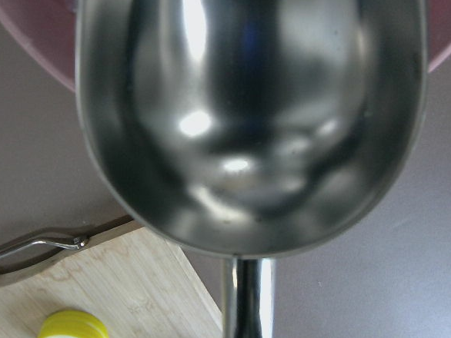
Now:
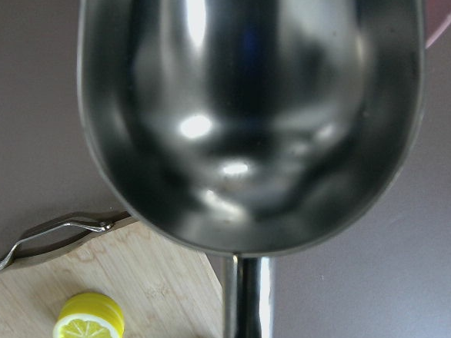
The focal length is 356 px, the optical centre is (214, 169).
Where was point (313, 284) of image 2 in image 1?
[310, 291]
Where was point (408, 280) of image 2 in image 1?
[412, 283]
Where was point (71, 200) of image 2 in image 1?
[39, 216]
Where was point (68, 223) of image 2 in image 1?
[38, 241]
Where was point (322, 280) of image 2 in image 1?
[319, 286]
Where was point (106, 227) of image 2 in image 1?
[80, 245]
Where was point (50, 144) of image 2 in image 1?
[8, 156]
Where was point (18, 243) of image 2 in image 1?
out of view
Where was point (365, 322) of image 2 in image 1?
[365, 325]
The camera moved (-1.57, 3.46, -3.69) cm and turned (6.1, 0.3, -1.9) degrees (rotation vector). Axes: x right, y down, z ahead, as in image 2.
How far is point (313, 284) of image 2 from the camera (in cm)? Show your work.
Match in image 1: (310, 291)
Lens distortion: small
With the camera's turn undone = (310, 291) rotated by (-6.1, -0.3, 1.9) degrees = (307, 338)
Shift in y = 338 - 284 = 54 px
Pixels from centre = 338 - 169 = 169 px
Depth = (focal length × move down - pixels from centre × move ahead) / shift = (356 × 3.46 - 169 × (-3.69)) / 54 = (1231.76 - (-623.61)) / 54 = 1855.37 / 54 = 34.4 cm
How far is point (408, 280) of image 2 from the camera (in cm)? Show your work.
Match in image 1: (412, 283)
Lens distortion: small
With the camera's turn undone = (412, 283) rotated by (-6.1, -0.3, 1.9) degrees = (413, 333)
Shift in y = 333 - 280 = 53 px
Pixels from centre = 333 - 169 = 164 px
Depth = (focal length × move down - pixels from centre × move ahead) / shift = (356 × 3.46 - 164 × (-3.69)) / 53 = (1231.76 - (-605.16)) / 53 = 1836.92 / 53 = 34.7 cm
